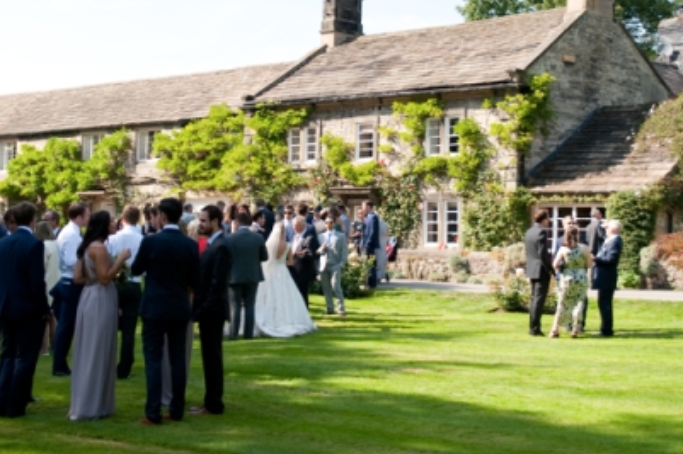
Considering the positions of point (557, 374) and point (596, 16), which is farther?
point (596, 16)

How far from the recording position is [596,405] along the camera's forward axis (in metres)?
11.1

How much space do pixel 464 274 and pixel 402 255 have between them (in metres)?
2.70

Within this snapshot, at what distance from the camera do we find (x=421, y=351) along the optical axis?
1557cm

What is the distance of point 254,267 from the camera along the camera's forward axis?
16251 millimetres

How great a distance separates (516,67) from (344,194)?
7.32 meters

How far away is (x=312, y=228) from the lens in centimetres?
2111

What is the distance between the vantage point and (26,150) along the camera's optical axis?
46.8m

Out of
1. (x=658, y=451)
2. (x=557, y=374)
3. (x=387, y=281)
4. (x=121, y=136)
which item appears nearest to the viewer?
(x=658, y=451)

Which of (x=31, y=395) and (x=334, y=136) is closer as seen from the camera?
(x=31, y=395)

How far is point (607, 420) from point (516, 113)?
22.8m

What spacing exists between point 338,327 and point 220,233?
8266mm

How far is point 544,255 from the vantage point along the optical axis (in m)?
18.0

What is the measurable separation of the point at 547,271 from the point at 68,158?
3121 centimetres

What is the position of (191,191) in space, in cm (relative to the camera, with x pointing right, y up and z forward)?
(-563, 135, 4084)

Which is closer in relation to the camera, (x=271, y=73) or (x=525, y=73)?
(x=525, y=73)

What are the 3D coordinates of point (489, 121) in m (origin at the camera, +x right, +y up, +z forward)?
(4.54, 3.24, 33.28)

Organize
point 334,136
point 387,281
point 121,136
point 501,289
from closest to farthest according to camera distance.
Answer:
point 501,289, point 387,281, point 334,136, point 121,136

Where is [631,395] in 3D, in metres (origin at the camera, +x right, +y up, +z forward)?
(3.07, -1.78, 11.84)

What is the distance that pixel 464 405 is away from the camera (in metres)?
11.0

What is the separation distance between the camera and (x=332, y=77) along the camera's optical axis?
38.1m

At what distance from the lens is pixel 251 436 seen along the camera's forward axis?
9526 mm

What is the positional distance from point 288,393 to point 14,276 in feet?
10.7
